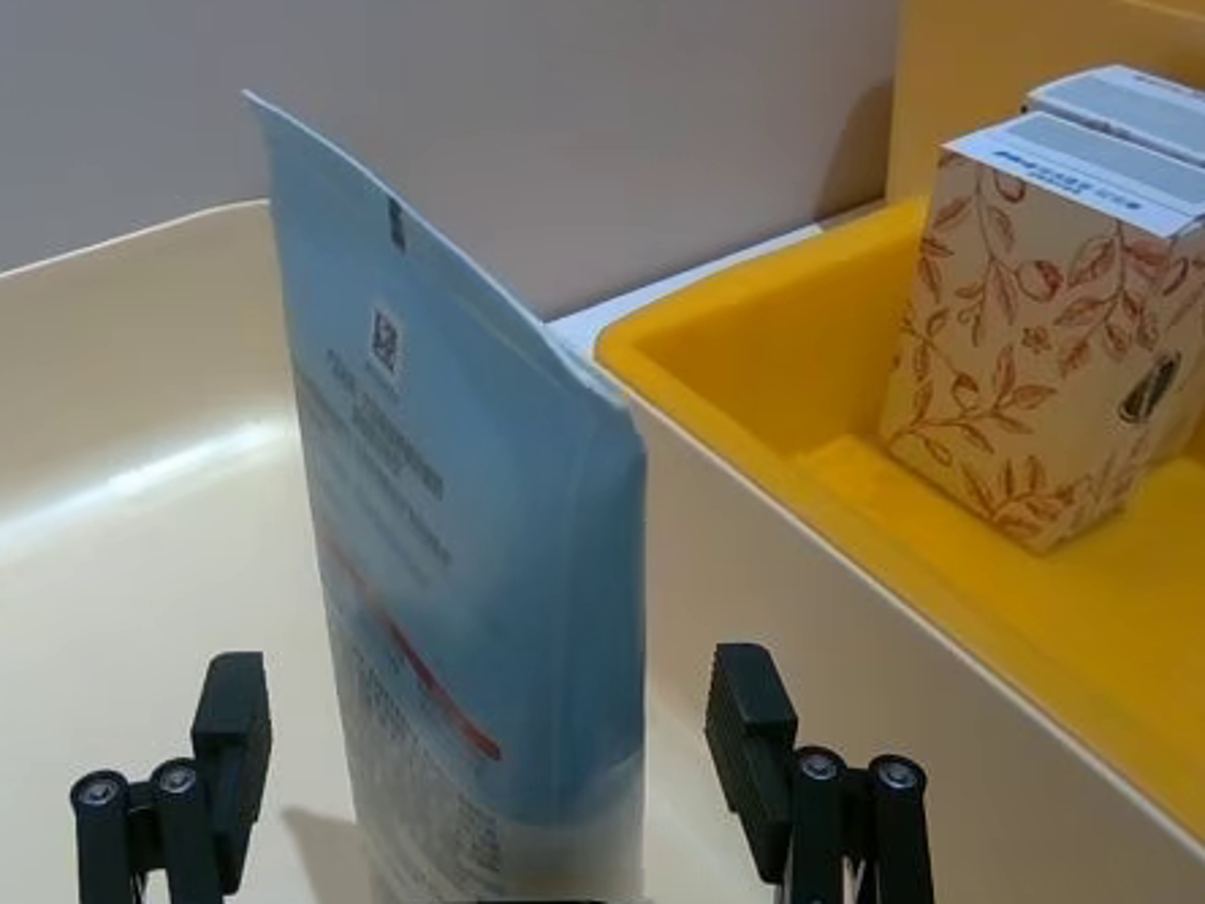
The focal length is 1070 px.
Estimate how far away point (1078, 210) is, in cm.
24.6
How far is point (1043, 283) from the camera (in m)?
0.26
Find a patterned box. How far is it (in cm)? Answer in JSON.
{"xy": [1073, 245], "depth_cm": 24.9}
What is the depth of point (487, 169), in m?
0.37
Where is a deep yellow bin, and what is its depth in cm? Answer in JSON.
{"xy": [1165, 633], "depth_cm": 27.3}
